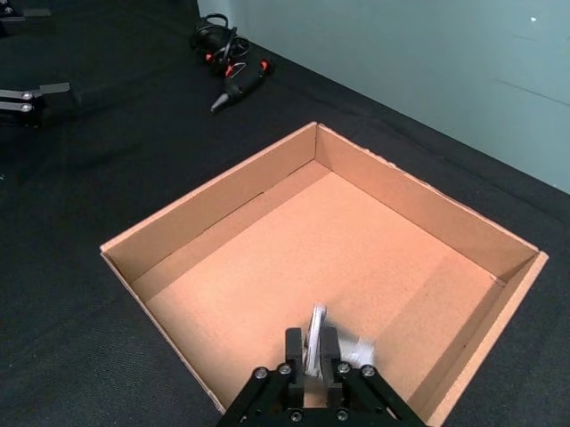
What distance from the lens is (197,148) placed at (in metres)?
0.348

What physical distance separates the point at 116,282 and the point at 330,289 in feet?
0.494

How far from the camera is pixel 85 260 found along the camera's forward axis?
25.8cm

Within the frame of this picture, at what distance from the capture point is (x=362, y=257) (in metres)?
0.261

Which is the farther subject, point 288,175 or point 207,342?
point 288,175

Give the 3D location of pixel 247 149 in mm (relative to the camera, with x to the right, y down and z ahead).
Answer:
(-37, -64, 347)

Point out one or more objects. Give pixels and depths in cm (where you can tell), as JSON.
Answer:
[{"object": "angle iron", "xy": [315, 328]}, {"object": "box floor", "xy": [357, 240], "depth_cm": 27.1}]

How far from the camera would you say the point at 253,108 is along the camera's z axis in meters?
0.396

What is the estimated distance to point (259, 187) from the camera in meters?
0.296

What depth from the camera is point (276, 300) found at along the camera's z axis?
0.237 meters

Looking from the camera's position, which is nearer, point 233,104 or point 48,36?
point 233,104

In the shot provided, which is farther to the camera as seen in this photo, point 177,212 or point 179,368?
point 177,212

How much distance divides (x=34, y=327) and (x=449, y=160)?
0.362 m

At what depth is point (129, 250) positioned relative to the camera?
0.752 feet

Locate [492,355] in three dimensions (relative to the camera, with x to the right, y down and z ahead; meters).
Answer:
(0.129, 0.088, 0.216)

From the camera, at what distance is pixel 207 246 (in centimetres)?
26.5

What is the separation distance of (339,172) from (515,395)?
20.2 centimetres

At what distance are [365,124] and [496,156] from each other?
36.7cm
